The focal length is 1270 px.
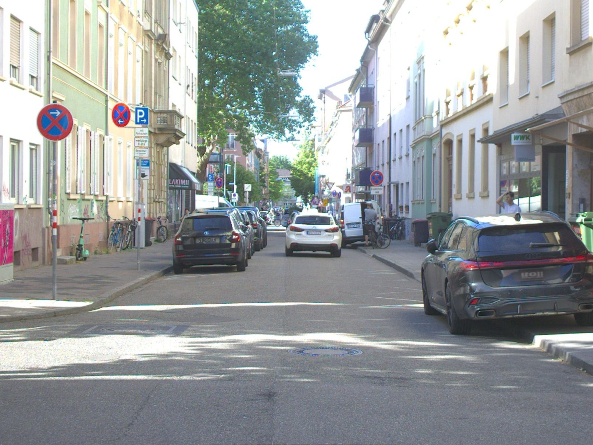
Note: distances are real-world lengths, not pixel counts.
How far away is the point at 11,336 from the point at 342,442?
23.3 feet

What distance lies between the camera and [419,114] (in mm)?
61622

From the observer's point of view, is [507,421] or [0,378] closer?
[507,421]

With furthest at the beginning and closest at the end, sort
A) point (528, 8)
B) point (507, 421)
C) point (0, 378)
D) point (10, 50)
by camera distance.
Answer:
point (528, 8)
point (10, 50)
point (0, 378)
point (507, 421)

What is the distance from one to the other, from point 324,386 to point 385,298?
10.8 meters

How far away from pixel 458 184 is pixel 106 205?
14.2 meters

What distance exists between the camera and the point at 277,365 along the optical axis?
466 inches

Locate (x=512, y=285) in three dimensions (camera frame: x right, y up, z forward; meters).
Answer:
(2.53, -0.73, 14.81)

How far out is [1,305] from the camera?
18547 mm

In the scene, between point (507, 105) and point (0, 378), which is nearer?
point (0, 378)

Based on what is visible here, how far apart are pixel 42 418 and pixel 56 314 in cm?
910

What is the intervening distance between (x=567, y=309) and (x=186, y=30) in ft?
164

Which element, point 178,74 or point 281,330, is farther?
point 178,74

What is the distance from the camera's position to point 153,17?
50.1 m

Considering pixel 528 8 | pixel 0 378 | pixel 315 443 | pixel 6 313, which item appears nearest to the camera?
pixel 315 443

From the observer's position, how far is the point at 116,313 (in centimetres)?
1786

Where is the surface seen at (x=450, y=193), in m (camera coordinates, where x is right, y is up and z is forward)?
(5.93, 1.13, 49.00)

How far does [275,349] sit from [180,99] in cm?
4804

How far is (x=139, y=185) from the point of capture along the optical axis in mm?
47066

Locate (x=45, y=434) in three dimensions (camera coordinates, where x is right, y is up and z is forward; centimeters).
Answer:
(-167, -140, 845)

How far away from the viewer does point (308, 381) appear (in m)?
10.9

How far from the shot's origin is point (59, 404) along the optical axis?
9702mm

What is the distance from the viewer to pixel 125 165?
1684 inches
